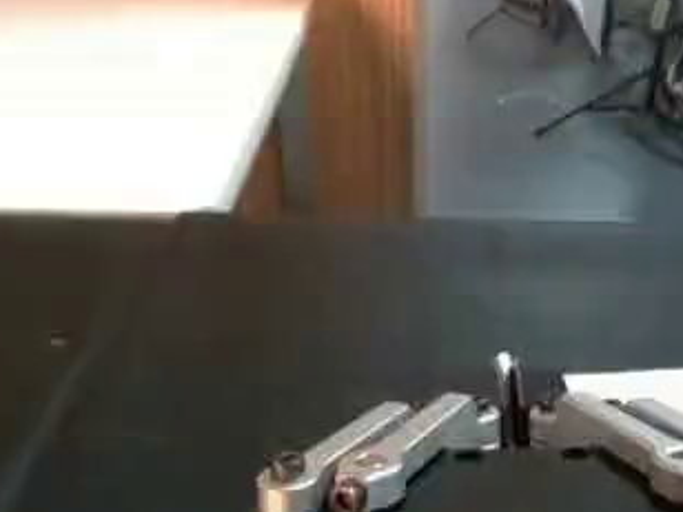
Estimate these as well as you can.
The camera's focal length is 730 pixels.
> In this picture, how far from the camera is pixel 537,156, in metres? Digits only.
2.201
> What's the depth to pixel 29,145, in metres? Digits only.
0.559
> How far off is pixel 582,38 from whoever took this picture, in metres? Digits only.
3.087
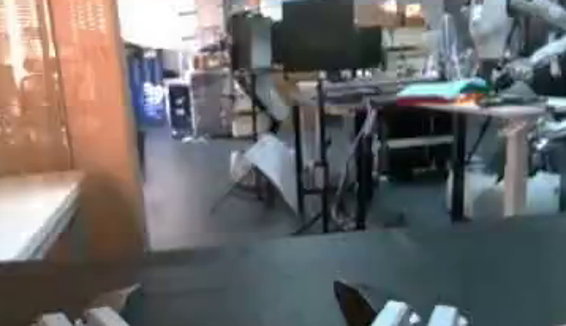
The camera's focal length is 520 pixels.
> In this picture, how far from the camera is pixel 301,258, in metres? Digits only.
0.612
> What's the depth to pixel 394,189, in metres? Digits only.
3.907
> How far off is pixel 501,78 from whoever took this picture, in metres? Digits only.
2.828
